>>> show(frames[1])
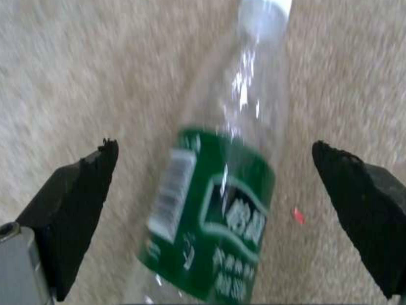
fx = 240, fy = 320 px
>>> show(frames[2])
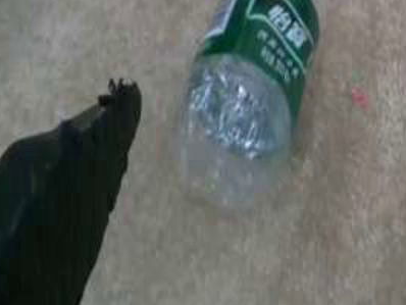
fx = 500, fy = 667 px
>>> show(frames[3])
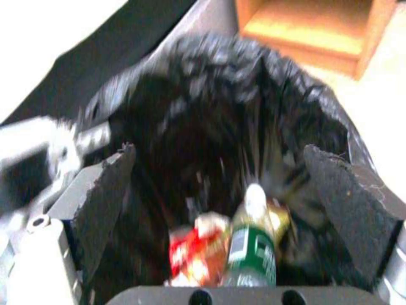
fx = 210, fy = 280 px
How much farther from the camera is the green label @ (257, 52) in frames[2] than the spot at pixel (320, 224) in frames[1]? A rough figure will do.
75 mm
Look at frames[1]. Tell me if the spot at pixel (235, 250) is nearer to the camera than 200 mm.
Yep
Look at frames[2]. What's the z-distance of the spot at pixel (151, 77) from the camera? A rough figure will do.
313 mm
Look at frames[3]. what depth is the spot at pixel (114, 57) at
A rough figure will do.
529 mm
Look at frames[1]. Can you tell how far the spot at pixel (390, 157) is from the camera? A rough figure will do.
160 mm
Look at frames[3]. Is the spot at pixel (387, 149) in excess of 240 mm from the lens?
Yep
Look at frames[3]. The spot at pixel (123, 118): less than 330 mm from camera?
Yep
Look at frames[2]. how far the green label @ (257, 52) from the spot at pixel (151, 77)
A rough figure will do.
99 mm
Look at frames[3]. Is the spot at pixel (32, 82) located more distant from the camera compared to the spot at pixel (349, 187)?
Yep
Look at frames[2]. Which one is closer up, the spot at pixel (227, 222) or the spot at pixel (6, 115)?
The spot at pixel (227, 222)
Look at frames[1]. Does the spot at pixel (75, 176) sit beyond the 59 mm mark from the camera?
Yep
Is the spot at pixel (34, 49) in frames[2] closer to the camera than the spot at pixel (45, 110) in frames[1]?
Nope
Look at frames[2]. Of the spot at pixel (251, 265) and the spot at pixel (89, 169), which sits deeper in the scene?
The spot at pixel (251, 265)
